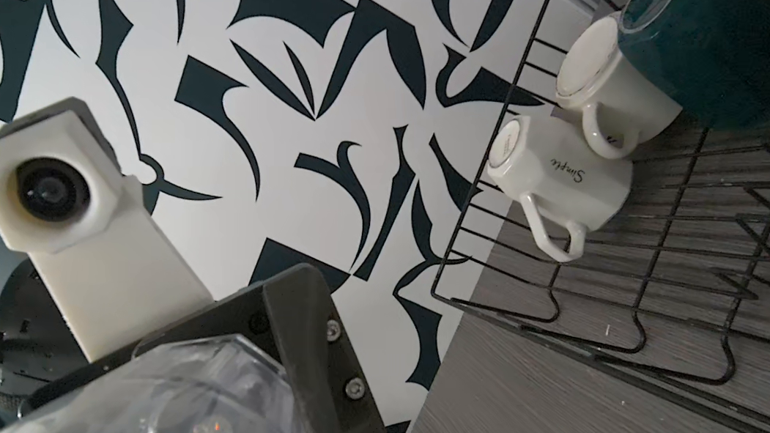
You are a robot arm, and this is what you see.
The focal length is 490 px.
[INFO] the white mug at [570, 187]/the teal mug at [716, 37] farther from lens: the white mug
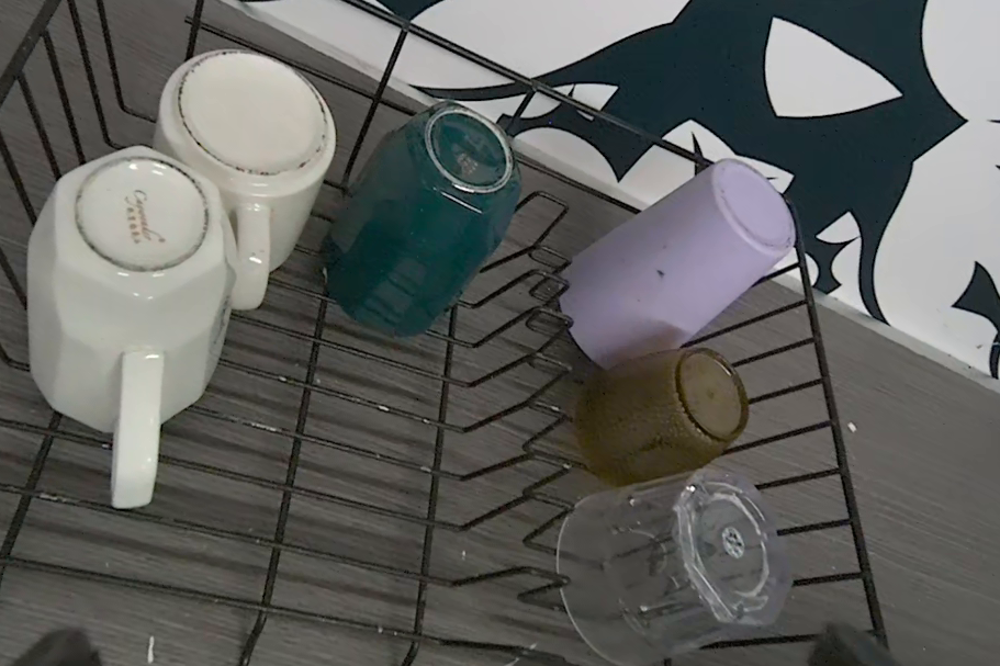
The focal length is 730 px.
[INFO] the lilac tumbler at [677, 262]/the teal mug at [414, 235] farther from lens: the lilac tumbler
